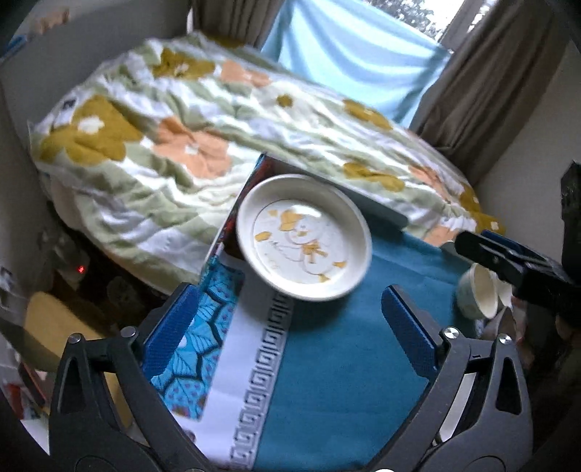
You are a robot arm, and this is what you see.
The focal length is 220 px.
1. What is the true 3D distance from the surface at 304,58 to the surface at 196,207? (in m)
Approx. 1.162 m.
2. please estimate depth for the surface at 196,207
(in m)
Approx. 0.482 m.
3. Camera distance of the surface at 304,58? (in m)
Approx. 1.076 m.
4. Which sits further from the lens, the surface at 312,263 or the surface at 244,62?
The surface at 244,62.
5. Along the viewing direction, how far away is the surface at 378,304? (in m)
Approx. 0.287 m.
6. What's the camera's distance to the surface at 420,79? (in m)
Approx. 1.025 m.
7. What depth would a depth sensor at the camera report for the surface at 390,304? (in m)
Approx. 0.099 m.
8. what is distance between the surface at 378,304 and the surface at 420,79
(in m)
Approx. 1.448 m.
